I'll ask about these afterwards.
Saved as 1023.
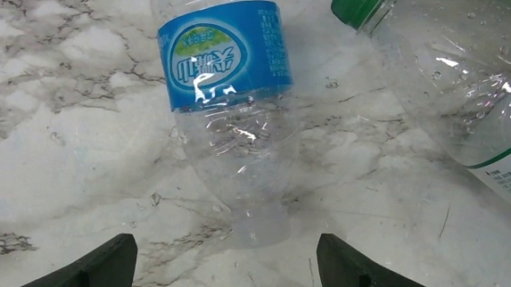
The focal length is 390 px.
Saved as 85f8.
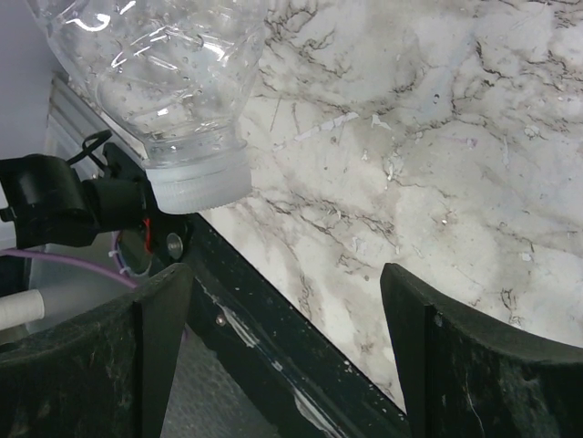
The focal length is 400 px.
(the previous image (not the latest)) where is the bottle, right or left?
right
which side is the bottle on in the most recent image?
left
